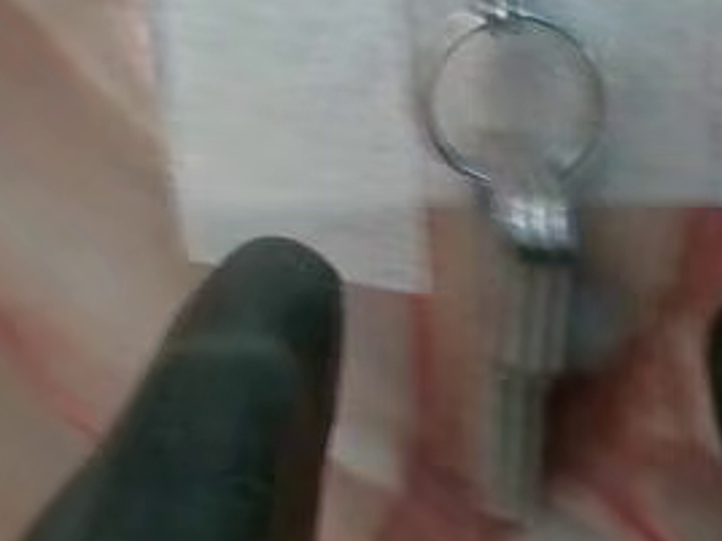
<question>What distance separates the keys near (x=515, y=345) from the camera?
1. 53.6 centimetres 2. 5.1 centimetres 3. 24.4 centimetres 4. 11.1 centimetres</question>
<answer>4</answer>
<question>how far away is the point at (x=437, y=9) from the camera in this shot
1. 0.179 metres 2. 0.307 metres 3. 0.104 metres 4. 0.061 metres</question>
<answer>3</answer>
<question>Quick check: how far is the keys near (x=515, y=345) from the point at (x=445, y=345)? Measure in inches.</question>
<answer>0.3 inches</answer>
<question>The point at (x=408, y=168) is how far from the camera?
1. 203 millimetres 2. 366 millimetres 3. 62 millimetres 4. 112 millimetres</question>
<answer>4</answer>
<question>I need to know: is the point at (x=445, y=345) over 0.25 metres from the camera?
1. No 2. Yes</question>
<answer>1</answer>
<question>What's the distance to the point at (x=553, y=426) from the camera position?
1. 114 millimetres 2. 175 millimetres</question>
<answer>1</answer>
